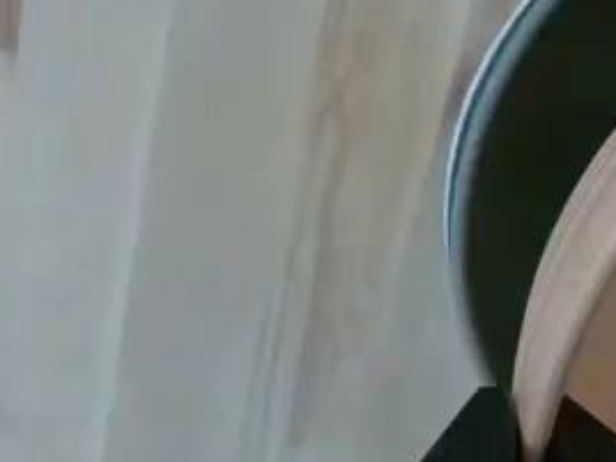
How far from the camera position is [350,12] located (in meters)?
0.249

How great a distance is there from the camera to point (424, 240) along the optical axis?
263mm

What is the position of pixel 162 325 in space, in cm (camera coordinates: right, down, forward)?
(-5.0, 3.4, 28.1)

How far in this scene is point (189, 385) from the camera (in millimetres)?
285

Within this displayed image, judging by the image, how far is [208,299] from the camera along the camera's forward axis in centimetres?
27.7

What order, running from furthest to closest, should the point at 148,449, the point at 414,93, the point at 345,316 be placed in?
the point at 148,449 > the point at 345,316 > the point at 414,93

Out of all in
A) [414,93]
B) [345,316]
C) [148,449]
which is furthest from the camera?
[148,449]

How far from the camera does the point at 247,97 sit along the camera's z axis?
25.9cm

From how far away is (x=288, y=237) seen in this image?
26.8cm

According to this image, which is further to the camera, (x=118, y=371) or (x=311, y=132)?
(x=118, y=371)

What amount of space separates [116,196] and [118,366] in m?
0.063

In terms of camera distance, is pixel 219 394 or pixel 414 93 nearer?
pixel 414 93

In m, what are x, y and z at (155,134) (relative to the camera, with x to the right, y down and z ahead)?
(-0.048, -0.031, 0.266)

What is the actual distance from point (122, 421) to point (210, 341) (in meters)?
0.047

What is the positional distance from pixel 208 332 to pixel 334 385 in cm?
4.9

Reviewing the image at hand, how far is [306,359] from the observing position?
0.910ft

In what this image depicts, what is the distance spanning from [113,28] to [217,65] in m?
0.033

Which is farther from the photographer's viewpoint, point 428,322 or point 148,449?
point 148,449

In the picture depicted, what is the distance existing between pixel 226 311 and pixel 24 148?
0.275 feet

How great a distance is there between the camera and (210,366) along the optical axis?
282 millimetres

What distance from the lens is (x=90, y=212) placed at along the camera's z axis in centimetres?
27.4

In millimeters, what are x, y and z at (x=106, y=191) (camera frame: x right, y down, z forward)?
(-65, -12, 272)

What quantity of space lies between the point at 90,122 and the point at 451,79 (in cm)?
11.9
